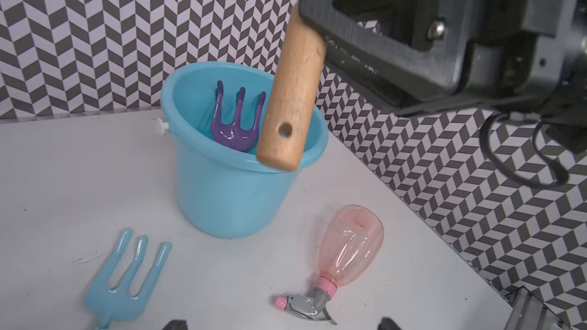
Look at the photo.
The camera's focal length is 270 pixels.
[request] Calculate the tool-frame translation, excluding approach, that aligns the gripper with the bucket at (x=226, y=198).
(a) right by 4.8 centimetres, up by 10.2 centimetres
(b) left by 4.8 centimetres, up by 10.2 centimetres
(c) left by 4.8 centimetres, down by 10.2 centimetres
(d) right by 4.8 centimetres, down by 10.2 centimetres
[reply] c
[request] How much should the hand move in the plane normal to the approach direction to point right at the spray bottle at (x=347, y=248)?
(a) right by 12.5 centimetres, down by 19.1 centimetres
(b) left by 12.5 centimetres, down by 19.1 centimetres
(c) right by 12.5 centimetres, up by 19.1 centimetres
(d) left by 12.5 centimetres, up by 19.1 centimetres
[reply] a
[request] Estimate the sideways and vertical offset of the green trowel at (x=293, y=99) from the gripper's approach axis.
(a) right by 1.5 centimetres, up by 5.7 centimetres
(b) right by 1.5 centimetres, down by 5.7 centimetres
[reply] a
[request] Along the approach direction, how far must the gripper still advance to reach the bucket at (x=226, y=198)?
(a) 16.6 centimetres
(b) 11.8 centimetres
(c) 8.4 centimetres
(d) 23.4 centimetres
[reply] d
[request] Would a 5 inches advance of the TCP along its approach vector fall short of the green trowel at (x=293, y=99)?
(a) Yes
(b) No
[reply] b
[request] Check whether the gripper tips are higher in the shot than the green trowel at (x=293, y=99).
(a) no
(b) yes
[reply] a
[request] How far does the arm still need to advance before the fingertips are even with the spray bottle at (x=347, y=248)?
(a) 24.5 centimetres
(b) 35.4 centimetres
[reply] a
